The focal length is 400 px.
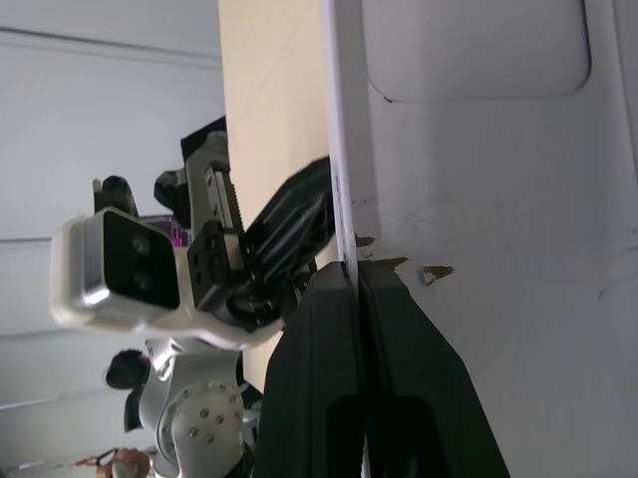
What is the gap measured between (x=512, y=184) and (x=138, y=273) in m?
0.135

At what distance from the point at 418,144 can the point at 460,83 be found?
2.3cm

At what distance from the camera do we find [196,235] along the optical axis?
176 mm

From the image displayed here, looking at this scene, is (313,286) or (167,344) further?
(167,344)

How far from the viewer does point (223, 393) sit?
253 millimetres

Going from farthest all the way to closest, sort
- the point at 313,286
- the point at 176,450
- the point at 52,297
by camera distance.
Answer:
the point at 176,450, the point at 52,297, the point at 313,286

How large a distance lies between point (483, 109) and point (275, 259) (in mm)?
96

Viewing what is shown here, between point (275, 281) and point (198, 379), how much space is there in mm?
113

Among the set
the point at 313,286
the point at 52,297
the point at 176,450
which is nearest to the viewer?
the point at 313,286

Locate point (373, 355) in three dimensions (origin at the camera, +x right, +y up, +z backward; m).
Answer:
(0.010, -0.020, -0.068)

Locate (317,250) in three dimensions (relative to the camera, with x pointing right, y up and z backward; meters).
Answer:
(0.002, -0.005, -0.165)

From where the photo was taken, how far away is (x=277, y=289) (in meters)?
0.179

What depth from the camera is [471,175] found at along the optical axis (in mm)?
108

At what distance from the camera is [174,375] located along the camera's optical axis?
0.780 feet

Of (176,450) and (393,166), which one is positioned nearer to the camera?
(393,166)

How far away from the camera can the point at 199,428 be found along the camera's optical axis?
0.786 feet

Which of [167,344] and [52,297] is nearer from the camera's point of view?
[52,297]

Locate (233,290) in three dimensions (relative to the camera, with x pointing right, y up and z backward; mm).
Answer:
(-34, -22, -169)

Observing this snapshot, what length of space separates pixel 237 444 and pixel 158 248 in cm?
15.7

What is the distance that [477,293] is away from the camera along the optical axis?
104 millimetres

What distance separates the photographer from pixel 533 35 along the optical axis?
0.381 ft

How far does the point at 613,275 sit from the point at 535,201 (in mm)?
35

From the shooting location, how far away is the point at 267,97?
0.490 meters
